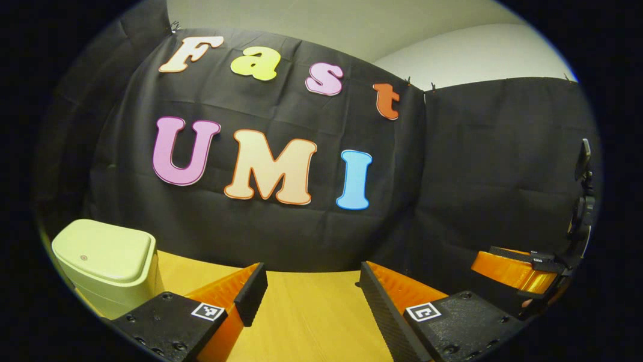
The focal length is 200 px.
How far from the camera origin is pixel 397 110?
91.2 cm

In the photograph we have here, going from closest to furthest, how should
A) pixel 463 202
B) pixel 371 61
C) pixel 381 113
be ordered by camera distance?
pixel 463 202 < pixel 381 113 < pixel 371 61

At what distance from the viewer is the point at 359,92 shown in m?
0.854

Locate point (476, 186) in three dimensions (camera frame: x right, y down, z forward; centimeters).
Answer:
(79.5, 3.2, 73.3)

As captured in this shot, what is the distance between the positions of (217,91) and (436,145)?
1.069m

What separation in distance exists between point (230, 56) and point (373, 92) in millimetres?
755

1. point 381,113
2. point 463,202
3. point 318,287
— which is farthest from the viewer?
point 381,113

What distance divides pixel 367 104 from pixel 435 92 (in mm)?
533

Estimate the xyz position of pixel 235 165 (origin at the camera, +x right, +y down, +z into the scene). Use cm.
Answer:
(-32.0, -6.7, 65.2)

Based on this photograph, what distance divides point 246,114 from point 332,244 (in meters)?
0.710

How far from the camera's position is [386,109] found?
88.6 centimetres

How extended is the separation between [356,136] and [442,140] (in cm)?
48.2

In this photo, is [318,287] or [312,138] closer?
[318,287]

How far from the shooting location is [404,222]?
0.826 meters

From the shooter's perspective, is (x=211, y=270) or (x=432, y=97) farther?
(x=432, y=97)

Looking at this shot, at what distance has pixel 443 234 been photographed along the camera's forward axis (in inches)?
28.58

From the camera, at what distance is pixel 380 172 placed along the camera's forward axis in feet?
2.716

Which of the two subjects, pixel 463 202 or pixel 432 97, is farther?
pixel 432 97

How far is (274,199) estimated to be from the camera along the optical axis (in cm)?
70.6

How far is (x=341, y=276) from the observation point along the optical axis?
28.12 inches

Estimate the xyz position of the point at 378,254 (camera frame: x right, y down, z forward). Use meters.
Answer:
(0.261, 0.383, 0.785)

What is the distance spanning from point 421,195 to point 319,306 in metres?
0.716
